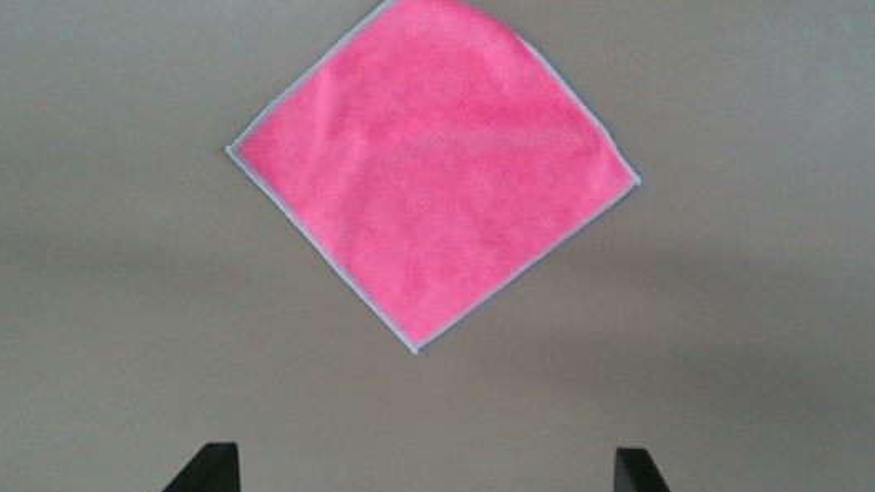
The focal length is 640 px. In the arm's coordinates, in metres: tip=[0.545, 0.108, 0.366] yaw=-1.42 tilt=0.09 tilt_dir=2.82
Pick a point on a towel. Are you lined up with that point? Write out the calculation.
Towel: pixel (423, 184)
Spot straight below the gripper: (475, 213)
Gap right in the image ~ -0.042 m
Gap up in the image ~ 0.024 m
Image right, in the arm's axes = (cos(yaw), sin(yaw)) = (cos(-1.42), sin(-1.42)) = (0.150, -0.989)
Image up, in the arm's axes = (-sin(yaw), cos(yaw)) = (0.989, 0.150)
Move = gap right * image right + gap up * image up = -0.042 * (0.150, -0.989) + 0.024 * (0.989, 0.150) = (0.017, 0.045) m
Target = tip + move = (0.545, 0.108) + (0.017, 0.045) = (0.562, 0.153) m
Length of the move = sqrt(0.017**2 + 0.045**2) = 0.048 m
Lined up (within 0.02 m)? 0.048 >= 0.02, so no
